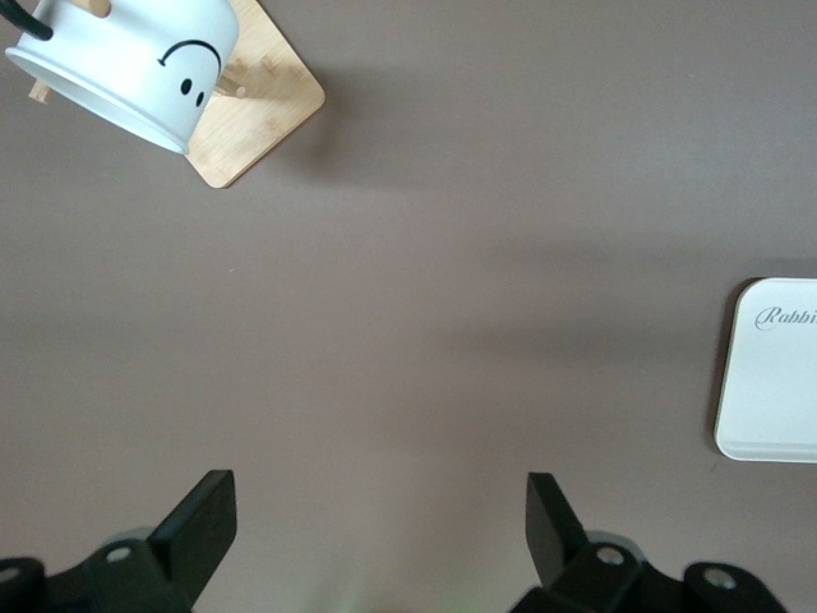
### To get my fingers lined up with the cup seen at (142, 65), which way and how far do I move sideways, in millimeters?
left: 129 millimeters

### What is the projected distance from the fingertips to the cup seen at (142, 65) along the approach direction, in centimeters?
around 10.3 centimeters

